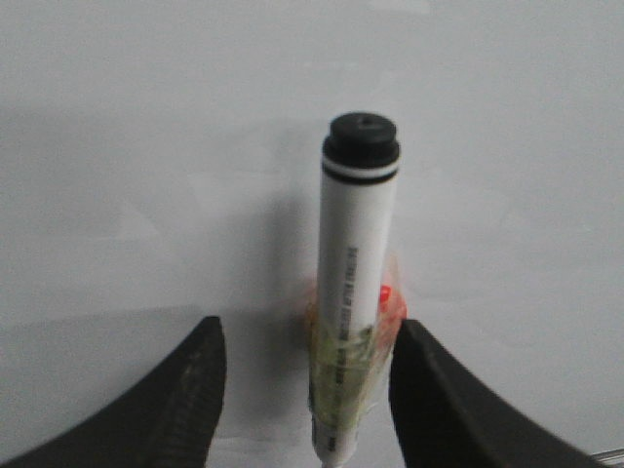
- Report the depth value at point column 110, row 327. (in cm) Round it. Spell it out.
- Twelve centimetres
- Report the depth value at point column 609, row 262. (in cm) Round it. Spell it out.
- Sixteen centimetres
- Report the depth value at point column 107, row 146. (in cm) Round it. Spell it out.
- Ten centimetres
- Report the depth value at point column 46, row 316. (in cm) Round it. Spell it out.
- Twelve centimetres
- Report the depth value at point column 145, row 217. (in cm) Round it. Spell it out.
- Eleven centimetres
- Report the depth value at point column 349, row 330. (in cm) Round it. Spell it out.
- Twelve centimetres
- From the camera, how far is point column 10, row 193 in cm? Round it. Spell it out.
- Ten centimetres
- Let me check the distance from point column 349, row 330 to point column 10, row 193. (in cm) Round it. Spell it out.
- Eight centimetres
